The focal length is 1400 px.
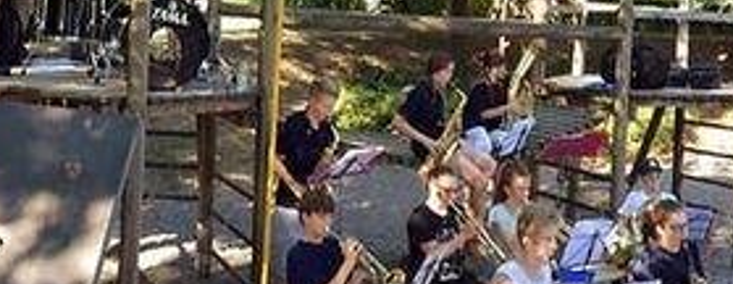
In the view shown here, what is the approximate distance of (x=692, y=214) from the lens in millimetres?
9327

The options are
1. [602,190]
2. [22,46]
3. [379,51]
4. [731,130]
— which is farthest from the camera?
[379,51]

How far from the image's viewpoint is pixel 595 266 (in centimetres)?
791

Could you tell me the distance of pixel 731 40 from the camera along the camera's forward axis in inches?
980

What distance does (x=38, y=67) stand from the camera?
903cm

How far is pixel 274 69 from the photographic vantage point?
8230mm

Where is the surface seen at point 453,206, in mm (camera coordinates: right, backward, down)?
(536, -8624, 397)

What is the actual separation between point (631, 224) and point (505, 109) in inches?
77.0

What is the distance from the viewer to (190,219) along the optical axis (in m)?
13.0

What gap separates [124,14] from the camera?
8.49 meters

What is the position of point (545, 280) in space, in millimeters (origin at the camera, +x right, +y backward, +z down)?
(881, -6862, 682)

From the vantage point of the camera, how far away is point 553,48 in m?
23.4

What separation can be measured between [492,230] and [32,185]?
132 inches

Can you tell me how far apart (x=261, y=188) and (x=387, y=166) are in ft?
26.1

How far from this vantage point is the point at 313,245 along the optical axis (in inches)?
286

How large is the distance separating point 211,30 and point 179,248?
2.58m

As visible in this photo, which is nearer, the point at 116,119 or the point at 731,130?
the point at 116,119

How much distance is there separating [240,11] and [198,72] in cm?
210

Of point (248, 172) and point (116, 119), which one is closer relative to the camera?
point (116, 119)

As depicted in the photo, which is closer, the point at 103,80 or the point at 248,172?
the point at 103,80

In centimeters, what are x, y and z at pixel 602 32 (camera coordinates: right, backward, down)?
(180, -1056, -83)

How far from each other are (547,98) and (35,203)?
243 inches

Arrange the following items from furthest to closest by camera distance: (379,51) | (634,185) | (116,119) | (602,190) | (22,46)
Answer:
(379,51), (602,190), (634,185), (22,46), (116,119)
